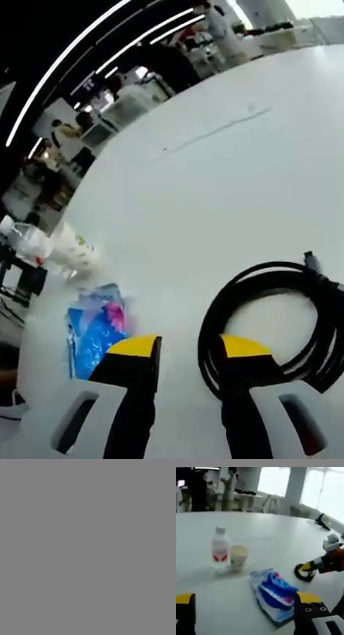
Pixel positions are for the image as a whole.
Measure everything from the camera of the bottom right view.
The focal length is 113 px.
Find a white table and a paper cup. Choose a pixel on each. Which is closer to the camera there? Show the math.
White table: at (230, 631), depth: about 22.8 cm
Paper cup: at (239, 557), depth: about 38.7 cm
Compare the depths: 22.8 < 38.7
Closer to the camera: white table
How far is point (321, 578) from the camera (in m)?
0.443
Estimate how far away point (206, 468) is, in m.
4.766
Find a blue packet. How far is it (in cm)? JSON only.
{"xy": [276, 593], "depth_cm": 32.7}
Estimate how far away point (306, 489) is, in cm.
246.1
